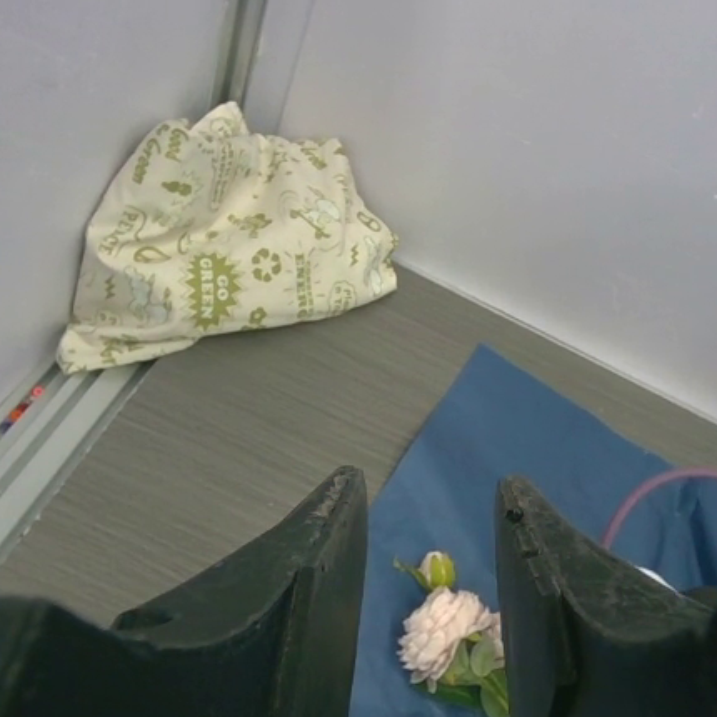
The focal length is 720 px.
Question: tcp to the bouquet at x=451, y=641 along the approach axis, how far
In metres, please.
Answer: approximately 0.122m

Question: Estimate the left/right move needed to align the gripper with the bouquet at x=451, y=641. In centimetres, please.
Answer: right 1.2cm

